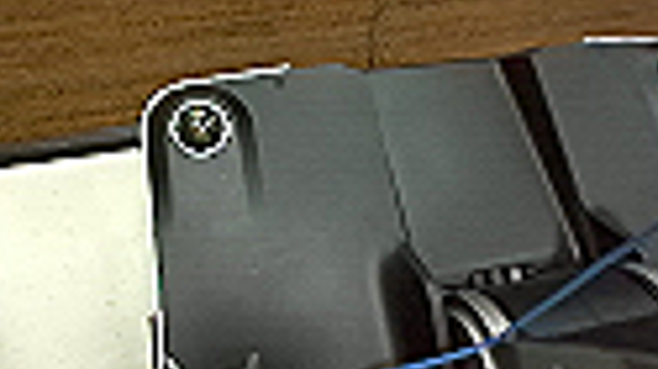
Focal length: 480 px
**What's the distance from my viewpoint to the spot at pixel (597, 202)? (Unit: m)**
Roughly 0.497 m.

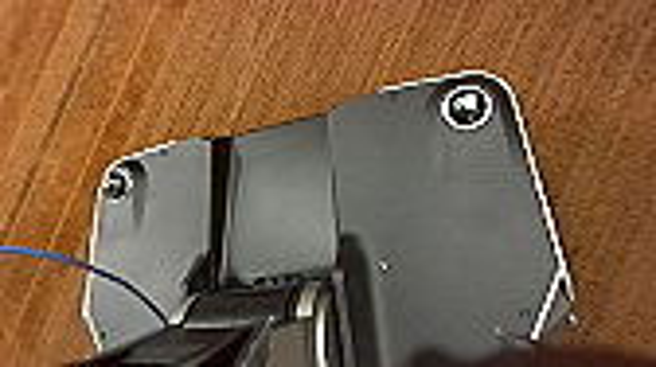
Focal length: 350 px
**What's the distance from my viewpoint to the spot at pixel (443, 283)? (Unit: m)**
Roughly 0.386 m.

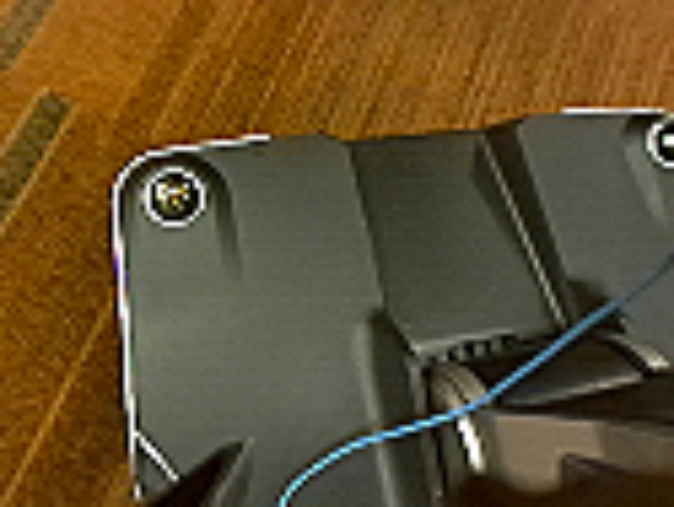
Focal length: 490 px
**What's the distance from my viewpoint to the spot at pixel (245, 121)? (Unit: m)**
Roughly 0.755 m.

